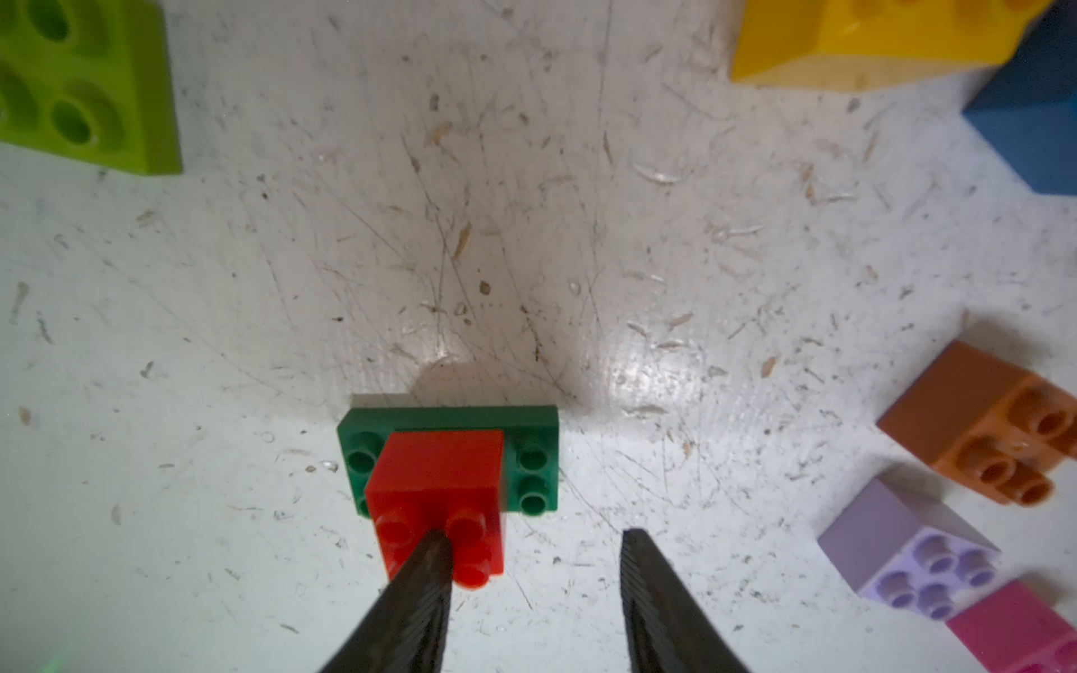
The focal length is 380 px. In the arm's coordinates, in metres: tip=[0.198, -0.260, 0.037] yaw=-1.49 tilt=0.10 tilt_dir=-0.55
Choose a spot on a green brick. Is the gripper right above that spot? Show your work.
Green brick: pixel (529, 424)
Spot straight below the gripper: (533, 497)
Offset right in the image ≈ 0.000 m
Offset up in the image ≈ 0.021 m
Image right, in the arm's axes = (cos(yaw), sin(yaw)) = (cos(-1.49), sin(-1.49)) = (0.081, -0.997)
Image up, in the arm's axes = (-sin(yaw), cos(yaw)) = (0.997, 0.081)
Move = offset right · image right + offset up · image up = 0.000 · (0.081, -0.997) + 0.021 · (0.997, 0.081) = (0.021, 0.002) m
Goal = tip + move = (0.198, -0.260) + (0.021, 0.002) = (0.219, -0.258) m
Length of the move = √(0.021² + 0.002²) = 0.021 m
Lined up (within 0.02 m)? 0.021 ≥ 0.02, so no
